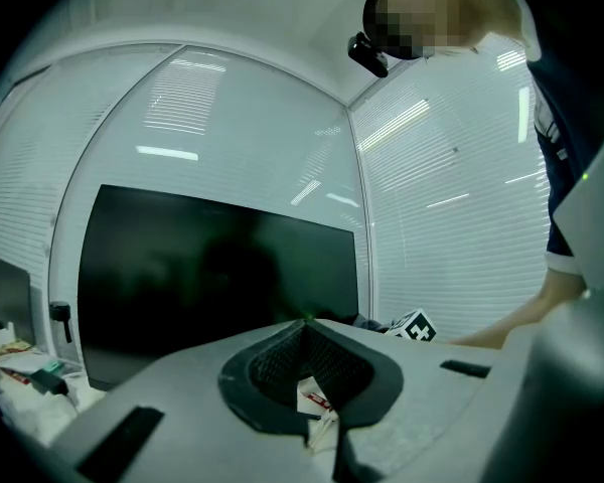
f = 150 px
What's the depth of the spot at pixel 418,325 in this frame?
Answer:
about 20.2 cm
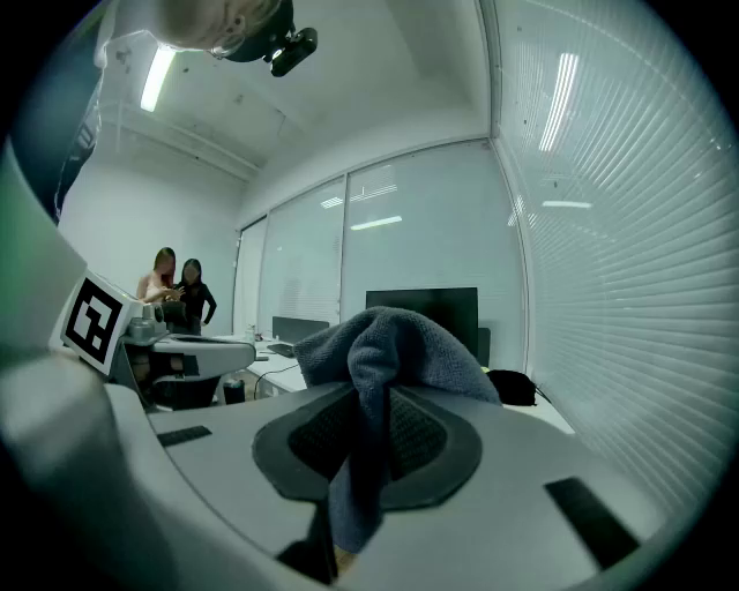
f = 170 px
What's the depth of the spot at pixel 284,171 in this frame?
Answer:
about 200.5 cm
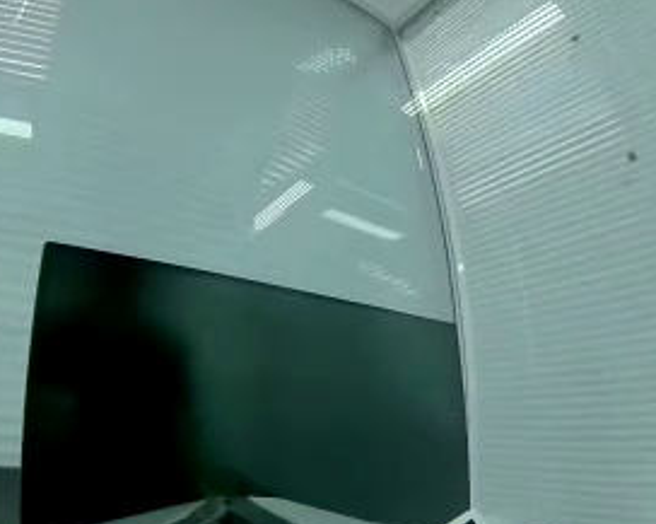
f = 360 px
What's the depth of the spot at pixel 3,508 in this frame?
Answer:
about 21.7 cm
